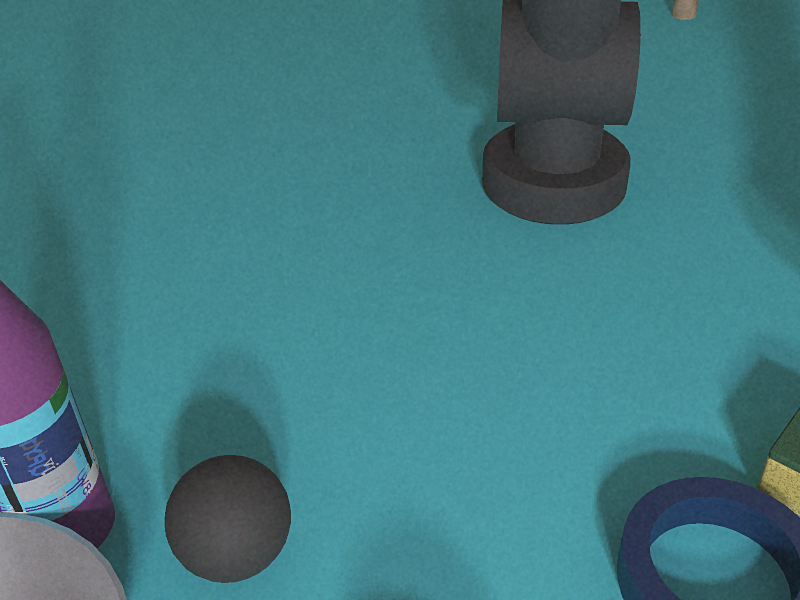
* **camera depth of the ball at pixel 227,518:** 45.3 cm.
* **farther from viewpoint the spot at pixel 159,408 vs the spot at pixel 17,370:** The spot at pixel 159,408.
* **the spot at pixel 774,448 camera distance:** 50.5 cm.
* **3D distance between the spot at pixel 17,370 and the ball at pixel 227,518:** 12.4 cm.
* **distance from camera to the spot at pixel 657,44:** 100.6 cm.
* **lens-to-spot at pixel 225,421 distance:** 58.5 cm.
